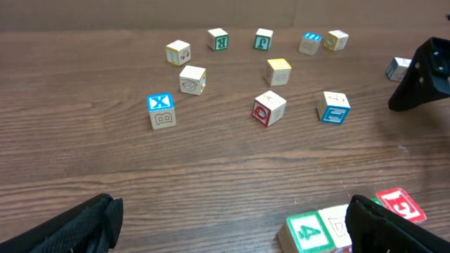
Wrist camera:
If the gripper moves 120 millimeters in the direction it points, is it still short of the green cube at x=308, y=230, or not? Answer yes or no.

No

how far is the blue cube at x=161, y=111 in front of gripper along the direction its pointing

About 18 centimeters

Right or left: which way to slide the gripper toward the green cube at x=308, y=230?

Right

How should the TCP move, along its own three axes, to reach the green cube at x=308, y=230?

Right 6 centimeters, down 7 centimeters, forward 5 centimeters

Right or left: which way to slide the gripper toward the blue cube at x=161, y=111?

Left

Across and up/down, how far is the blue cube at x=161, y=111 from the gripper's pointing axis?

Left 8 centimeters, down 3 centimeters

